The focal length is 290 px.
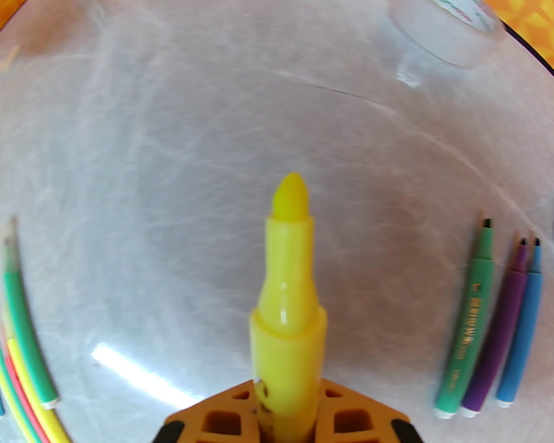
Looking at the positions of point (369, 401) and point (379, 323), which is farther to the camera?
point (379, 323)

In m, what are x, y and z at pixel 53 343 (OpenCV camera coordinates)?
(-0.147, 0.068, 0.132)

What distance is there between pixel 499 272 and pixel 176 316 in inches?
7.73

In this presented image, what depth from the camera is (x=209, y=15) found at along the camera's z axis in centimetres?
15.8

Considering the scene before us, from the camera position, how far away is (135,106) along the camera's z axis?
0.149 meters

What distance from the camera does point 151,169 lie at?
145 mm

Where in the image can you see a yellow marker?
[288, 303]

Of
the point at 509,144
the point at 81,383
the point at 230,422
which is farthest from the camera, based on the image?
the point at 509,144

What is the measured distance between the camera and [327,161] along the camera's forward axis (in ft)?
0.486

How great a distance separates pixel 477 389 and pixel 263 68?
0.773ft

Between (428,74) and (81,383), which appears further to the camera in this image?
(428,74)

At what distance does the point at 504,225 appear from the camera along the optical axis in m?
0.149

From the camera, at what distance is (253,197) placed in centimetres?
14.5

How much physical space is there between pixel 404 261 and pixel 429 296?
2.6 centimetres

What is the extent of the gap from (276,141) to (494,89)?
195 mm

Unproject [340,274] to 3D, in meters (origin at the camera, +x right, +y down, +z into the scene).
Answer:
(0.031, 0.018, 0.142)

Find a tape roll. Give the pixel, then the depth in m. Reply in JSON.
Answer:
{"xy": [450, 30], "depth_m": 0.125}

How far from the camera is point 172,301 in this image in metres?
0.138

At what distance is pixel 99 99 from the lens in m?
0.149
